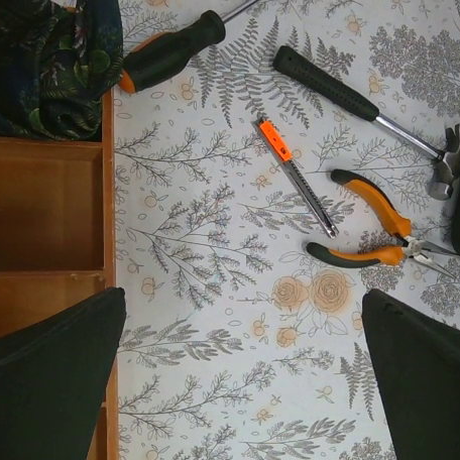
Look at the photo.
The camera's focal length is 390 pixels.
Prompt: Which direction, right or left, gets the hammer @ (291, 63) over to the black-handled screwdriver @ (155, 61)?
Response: left

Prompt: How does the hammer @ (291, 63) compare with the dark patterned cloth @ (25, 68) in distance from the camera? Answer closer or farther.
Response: farther

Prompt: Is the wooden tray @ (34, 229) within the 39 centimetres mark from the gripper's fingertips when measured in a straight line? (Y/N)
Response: Y

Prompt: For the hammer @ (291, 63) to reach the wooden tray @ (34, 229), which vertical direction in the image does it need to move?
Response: down

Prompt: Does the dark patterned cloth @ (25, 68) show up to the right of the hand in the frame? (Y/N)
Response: N

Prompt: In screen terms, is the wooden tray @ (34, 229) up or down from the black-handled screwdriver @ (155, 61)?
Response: down

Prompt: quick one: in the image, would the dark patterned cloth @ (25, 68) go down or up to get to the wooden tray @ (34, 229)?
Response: down

